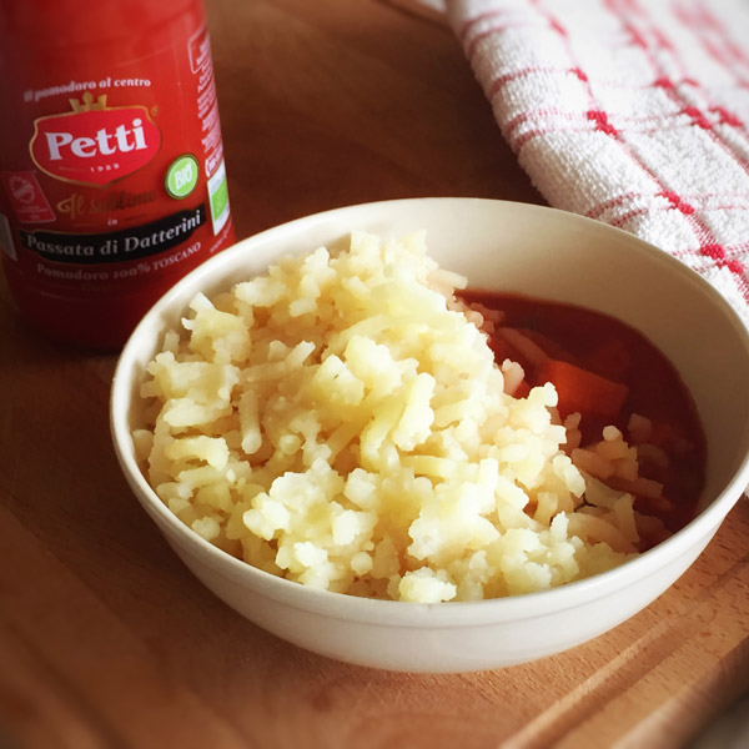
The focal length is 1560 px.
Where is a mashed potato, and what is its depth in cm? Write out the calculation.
Pixel: (370, 436)
Edge pixels: (164, 350), (632, 548)
Apparent size = √((632 − 164)² + (548 − 350)²) = 508 px
Physical size ≈ 12.7 cm
Distance from the camera = focal length × physical size / apparent size = 1560 × 12.7 / 508 = 39.0 cm
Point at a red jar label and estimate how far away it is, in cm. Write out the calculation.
Pixel: (94, 142)
Edge pixels: (29, 149), (160, 135)
Apparent size = √((160 − 29)² + (149 − 135)²) = 132 px
Physical size ≈ 3.6 cm
Distance from the camera = focal length × physical size / apparent size = 1560 × 3.6 / 132 = 42.5 cm
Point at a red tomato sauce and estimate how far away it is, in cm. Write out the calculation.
Pixel: (611, 390)
Edge pixels: (471, 290), (703, 479)
Apparent size = √((703 − 471)² + (479 − 290)²) = 299 px
Physical size ≈ 8.4 cm
Distance from the camera = focal length × physical size / apparent size = 1560 × 8.4 / 299 = 43.8 cm
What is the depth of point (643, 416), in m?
0.426
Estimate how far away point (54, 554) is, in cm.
42.7
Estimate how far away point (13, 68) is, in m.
0.415
